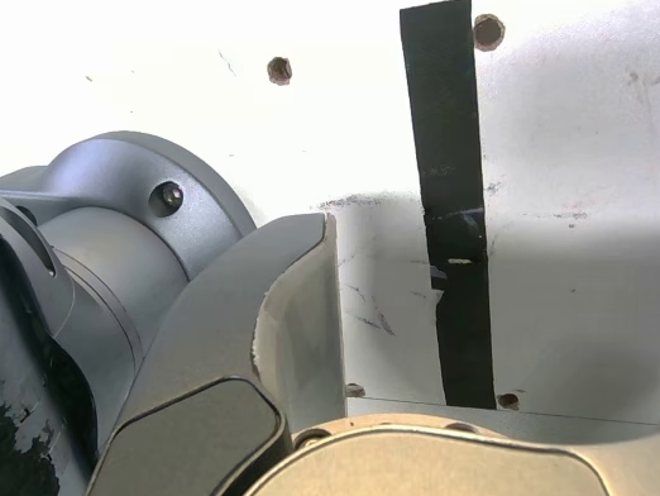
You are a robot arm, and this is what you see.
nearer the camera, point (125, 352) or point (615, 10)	point (615, 10)
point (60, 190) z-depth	0.19 m
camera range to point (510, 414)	0.20 m
